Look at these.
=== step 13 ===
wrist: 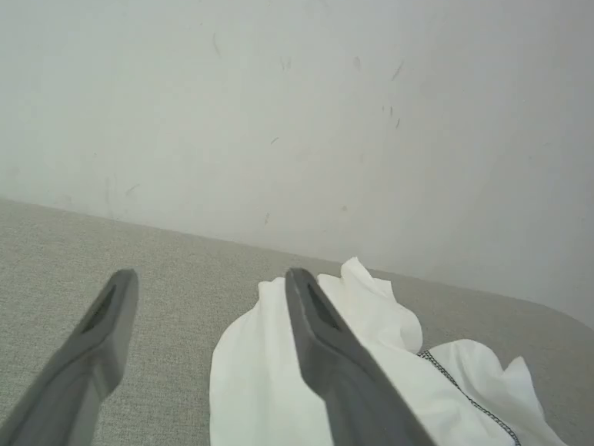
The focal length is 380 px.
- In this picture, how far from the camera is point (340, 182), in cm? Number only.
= 63.3
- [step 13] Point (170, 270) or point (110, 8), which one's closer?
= point (170, 270)
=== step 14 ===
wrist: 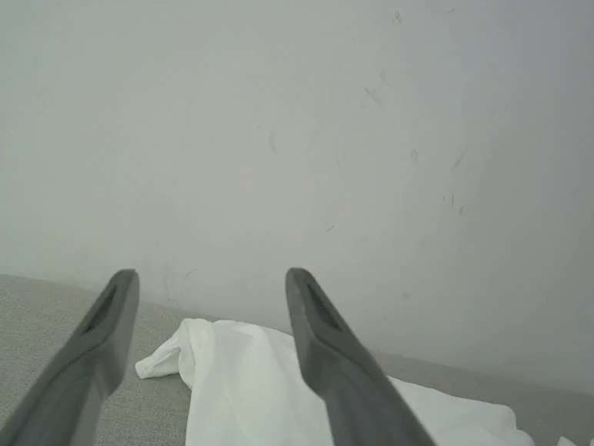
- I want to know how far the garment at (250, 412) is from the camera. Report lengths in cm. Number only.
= 30.4
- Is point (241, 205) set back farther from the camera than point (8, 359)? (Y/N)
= Y
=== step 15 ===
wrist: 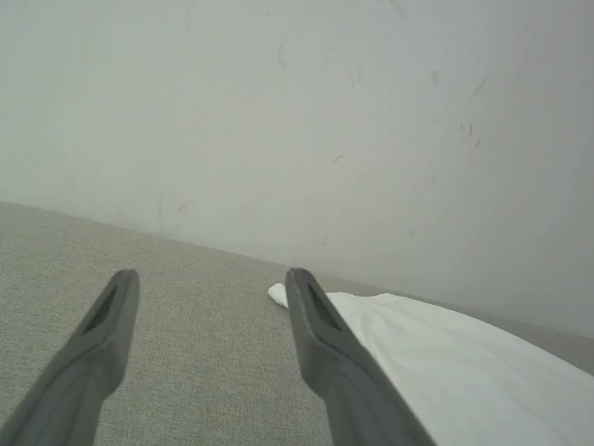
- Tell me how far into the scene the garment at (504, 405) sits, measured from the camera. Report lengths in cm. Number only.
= 31.1
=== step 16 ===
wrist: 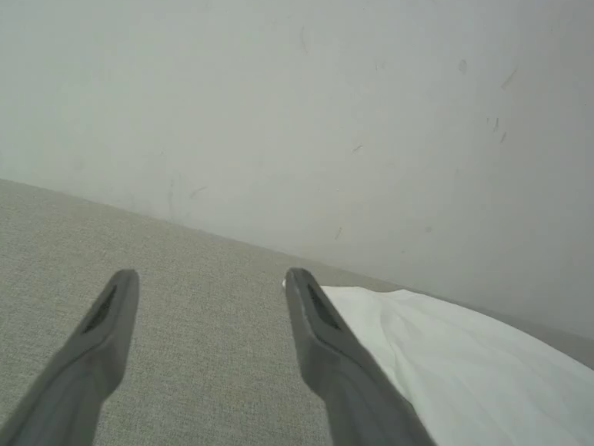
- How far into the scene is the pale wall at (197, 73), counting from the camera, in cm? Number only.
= 47.2
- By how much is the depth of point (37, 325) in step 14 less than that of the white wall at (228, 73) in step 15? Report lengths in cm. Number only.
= 13.4
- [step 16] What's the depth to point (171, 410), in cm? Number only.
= 20.0
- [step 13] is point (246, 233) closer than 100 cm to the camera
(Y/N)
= Y
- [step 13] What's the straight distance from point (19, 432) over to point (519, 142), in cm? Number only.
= 75.5
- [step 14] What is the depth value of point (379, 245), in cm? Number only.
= 60.7
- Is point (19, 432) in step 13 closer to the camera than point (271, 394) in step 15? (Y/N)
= Y
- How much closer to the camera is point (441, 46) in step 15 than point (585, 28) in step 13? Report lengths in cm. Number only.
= 10.8
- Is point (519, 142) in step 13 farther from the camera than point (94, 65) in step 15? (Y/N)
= Y
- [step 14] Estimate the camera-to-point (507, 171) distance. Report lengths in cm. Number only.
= 59.3
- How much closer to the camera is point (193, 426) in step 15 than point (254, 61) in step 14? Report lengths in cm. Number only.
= 29.3
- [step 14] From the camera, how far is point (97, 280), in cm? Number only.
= 57.1
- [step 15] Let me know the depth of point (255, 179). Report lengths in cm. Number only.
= 55.0
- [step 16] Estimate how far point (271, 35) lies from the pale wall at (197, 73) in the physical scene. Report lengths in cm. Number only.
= 10.3
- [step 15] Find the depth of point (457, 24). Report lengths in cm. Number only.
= 50.1
